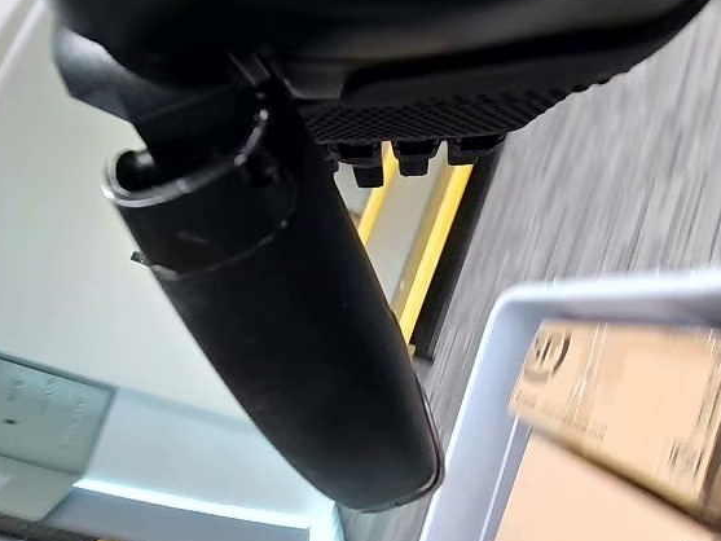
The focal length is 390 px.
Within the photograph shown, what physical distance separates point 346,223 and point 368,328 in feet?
0.068

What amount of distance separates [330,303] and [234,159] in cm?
2.8

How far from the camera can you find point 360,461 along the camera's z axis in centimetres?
9.2

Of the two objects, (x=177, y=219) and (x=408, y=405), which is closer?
(x=177, y=219)

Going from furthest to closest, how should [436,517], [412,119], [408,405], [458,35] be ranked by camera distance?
1. [436,517]
2. [408,405]
3. [412,119]
4. [458,35]

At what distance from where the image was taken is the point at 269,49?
1.91 inches

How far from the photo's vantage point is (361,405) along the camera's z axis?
0.082 metres

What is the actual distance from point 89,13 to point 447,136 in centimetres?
5.8

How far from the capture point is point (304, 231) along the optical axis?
61mm

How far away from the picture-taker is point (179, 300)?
0.064m

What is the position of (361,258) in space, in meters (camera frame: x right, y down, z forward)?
(0.000, -0.003, 0.075)

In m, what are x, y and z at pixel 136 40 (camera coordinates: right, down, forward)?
(-0.025, -0.026, 0.046)

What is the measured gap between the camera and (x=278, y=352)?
2.77 inches

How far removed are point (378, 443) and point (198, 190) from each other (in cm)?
6.8

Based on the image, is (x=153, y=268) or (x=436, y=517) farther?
(x=436, y=517)

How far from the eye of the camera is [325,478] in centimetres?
9.6

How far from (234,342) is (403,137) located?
51 mm

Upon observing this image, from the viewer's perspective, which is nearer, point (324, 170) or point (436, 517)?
point (324, 170)

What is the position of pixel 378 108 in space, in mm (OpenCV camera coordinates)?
(3, -26, 63)

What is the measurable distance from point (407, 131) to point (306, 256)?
1.30 inches

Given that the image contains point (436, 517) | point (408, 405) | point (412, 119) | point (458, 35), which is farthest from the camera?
point (436, 517)

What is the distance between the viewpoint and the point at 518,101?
62 mm

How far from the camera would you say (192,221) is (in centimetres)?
5.6
